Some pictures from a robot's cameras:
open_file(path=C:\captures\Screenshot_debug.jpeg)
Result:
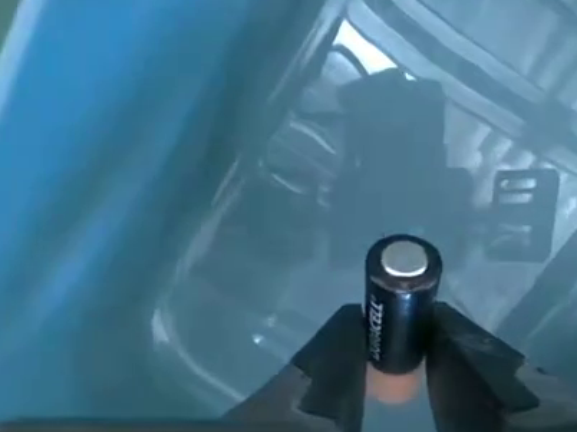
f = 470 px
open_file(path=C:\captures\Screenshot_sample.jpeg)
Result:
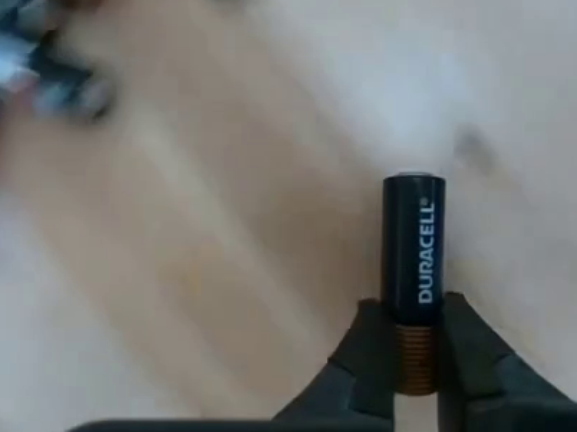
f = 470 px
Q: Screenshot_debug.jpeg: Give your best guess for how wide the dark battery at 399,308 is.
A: 1.3 cm
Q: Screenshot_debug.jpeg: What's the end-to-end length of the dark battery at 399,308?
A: 2.9 cm
